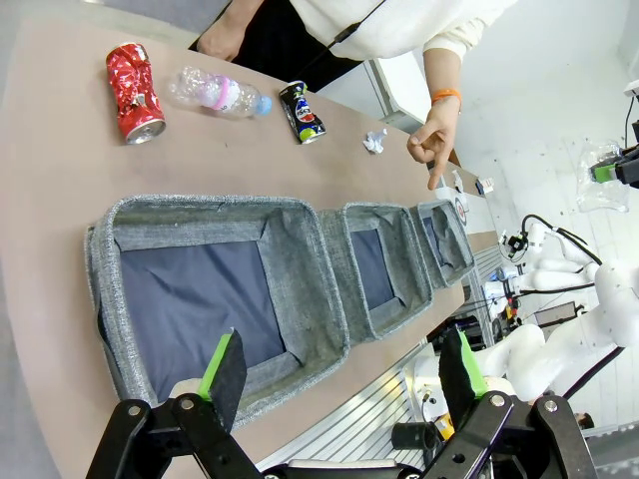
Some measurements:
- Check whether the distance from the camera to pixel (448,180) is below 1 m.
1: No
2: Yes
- 1: No
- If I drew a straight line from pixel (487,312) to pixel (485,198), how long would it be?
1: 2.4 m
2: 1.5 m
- 2: 1.5 m
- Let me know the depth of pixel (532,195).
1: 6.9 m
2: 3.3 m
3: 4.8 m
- 2: 3.3 m
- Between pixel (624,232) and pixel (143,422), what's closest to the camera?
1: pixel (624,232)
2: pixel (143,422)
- 2: pixel (143,422)
